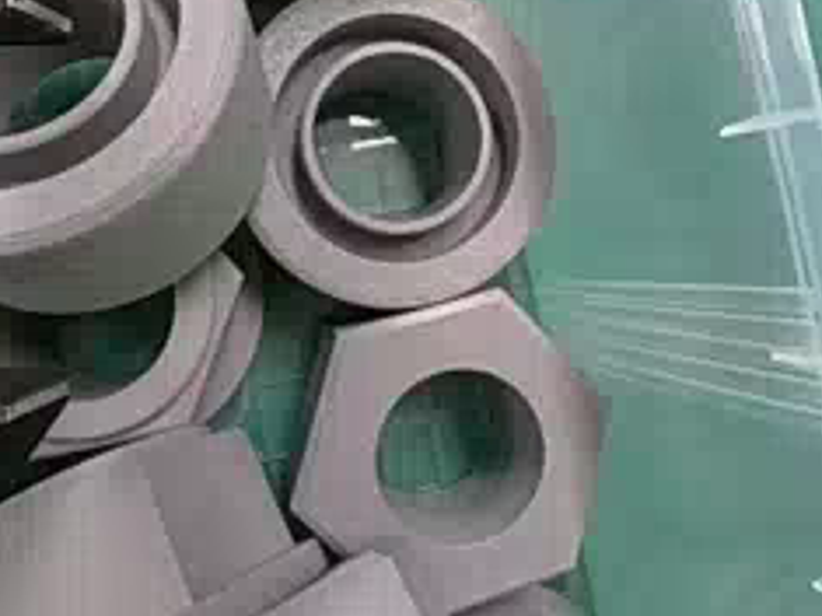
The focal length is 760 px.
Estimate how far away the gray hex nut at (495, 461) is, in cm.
22.2
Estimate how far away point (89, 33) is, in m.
0.202
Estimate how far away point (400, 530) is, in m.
0.211
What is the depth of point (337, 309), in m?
0.263
